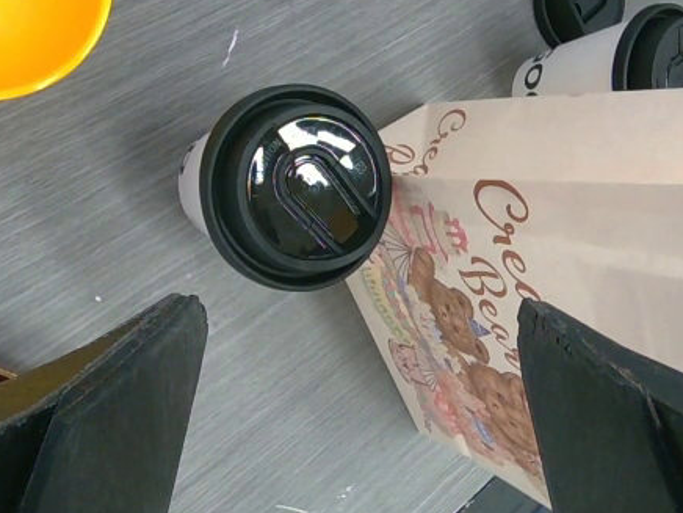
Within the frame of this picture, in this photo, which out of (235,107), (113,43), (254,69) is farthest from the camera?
(254,69)

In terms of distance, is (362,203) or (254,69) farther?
(254,69)

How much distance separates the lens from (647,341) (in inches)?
7.57

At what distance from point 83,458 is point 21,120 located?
27.5cm

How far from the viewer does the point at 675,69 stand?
35.6 cm

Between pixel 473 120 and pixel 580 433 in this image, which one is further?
pixel 473 120

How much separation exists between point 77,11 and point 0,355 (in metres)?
0.176

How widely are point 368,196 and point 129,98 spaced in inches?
6.07

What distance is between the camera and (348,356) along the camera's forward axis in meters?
0.416

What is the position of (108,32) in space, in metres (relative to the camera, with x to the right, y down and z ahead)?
(-0.123, -0.119, 0.326)

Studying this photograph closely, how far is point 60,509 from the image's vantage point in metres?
0.082

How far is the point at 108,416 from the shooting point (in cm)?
9.7

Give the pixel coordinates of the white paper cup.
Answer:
(195, 174)

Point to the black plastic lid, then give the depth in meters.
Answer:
(296,185), 0.254 meters

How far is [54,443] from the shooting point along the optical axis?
0.080m

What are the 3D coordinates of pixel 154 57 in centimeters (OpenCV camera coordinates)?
(-10.3, -10.9, 33.8)

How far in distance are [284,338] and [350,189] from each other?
0.156 m

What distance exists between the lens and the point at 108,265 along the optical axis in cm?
34.1

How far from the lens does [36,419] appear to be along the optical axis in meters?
0.078

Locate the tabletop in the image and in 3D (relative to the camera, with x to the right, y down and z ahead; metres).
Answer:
[340, 25], at (0.000, -0.146, 0.384)
